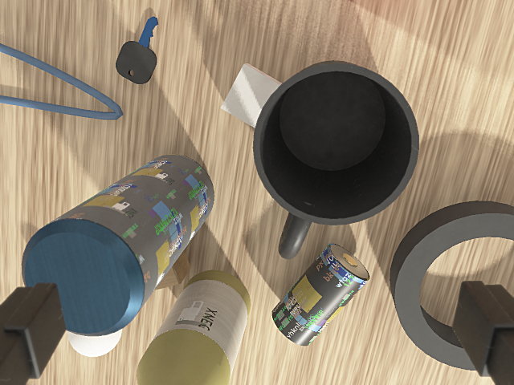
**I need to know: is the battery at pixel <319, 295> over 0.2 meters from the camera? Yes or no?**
yes

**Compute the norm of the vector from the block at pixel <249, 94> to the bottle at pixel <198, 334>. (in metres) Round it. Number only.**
0.14

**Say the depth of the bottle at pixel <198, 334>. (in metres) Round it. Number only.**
0.26

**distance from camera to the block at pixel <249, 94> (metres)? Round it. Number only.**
0.28

